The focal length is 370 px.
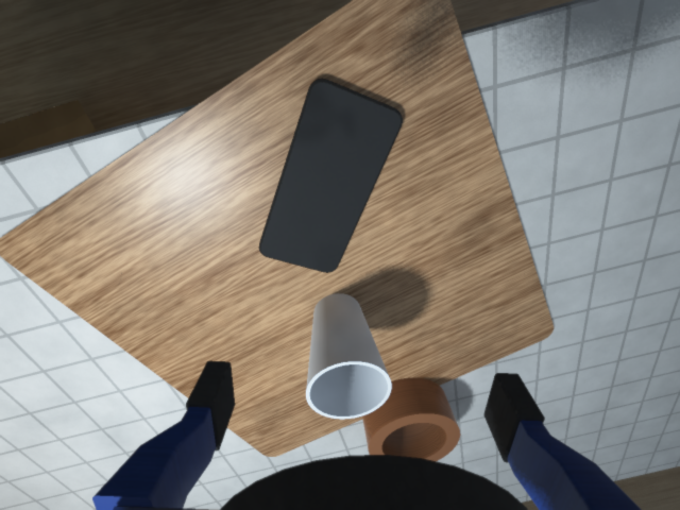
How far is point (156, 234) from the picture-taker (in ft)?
1.004

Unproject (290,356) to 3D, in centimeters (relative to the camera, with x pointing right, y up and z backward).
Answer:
(-5.3, -10.9, -39.6)

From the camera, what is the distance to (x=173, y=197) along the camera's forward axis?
0.291 m

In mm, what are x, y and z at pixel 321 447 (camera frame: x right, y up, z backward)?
(-25, -260, -495)

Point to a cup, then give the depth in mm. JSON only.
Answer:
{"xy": [339, 347], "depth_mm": 286}

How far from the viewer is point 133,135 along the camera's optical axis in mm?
267

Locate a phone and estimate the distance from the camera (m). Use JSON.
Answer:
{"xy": [328, 175], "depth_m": 0.287}

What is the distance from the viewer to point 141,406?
1.367 feet

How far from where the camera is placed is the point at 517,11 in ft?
3.318

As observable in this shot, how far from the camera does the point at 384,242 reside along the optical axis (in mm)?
333

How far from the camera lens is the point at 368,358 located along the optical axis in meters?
0.279

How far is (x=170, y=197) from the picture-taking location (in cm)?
29.1

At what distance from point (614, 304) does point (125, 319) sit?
1.685 feet

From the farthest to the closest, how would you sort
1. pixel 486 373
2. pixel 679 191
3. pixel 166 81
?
pixel 166 81 > pixel 486 373 > pixel 679 191

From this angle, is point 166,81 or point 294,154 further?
point 166,81

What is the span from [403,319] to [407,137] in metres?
0.188

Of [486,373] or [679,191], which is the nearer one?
[679,191]

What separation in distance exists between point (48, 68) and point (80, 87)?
79 mm

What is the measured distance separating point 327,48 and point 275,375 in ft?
1.063
